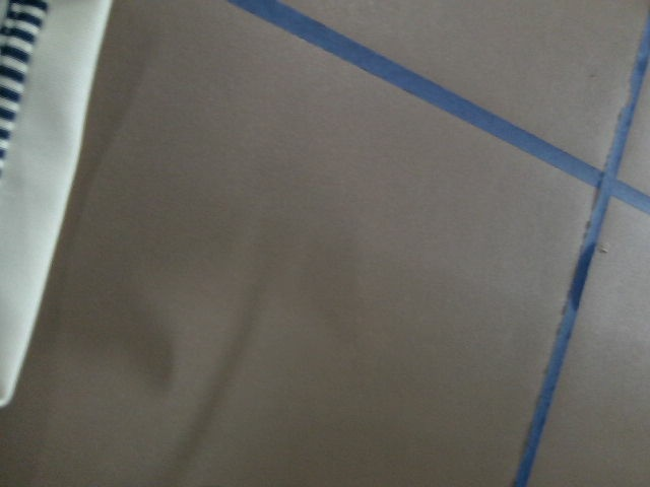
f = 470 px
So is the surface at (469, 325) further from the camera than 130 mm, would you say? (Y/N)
Y

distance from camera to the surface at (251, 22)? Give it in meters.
0.193 m

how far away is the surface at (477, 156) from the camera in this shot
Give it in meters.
0.239 m

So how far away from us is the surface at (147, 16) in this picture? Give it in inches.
7.0 in

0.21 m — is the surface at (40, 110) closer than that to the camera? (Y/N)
Y

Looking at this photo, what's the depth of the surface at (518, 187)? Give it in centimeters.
25.1 cm

